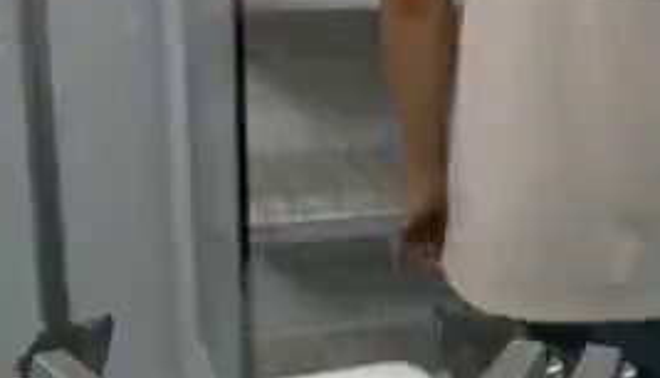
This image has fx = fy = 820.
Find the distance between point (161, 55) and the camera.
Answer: The camera is 1.82 m from point (161, 55).
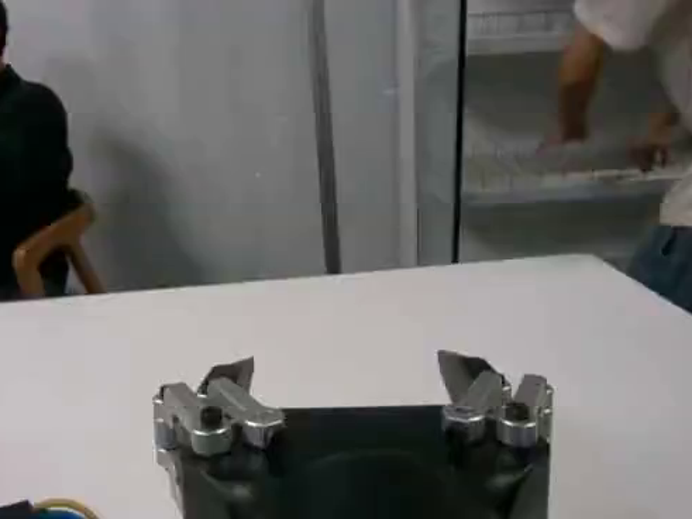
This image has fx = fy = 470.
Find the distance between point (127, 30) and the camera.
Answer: The camera is 1.61 m from point (127, 30).
